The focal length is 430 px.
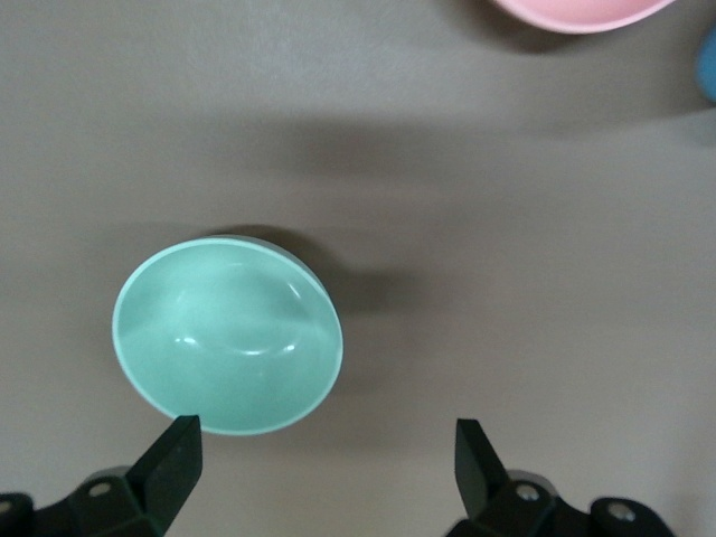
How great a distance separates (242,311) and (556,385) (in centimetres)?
24.7

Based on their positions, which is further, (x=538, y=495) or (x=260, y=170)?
(x=260, y=170)

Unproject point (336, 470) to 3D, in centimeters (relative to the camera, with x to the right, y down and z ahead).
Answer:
(-2.1, 16.8, 36.3)

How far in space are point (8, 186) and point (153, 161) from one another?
0.305 feet

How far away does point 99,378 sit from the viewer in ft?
1.053

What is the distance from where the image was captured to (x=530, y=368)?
1.087ft

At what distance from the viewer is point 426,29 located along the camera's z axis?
0.242 m

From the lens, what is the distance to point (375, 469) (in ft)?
1.193

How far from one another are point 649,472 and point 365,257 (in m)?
0.324

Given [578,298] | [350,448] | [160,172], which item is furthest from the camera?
[350,448]

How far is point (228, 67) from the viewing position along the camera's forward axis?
246 mm

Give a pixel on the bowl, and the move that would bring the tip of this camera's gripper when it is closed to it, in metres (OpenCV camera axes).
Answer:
(228, 335), offset (-0.081, -0.015, 0.137)

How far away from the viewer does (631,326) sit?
320mm

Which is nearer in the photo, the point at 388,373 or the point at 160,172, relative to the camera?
the point at 160,172

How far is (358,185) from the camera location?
0.274 metres

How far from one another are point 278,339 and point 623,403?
11.06 inches

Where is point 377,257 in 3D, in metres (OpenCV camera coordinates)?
(0.011, -0.008, 0.293)

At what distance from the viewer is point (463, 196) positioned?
0.916ft
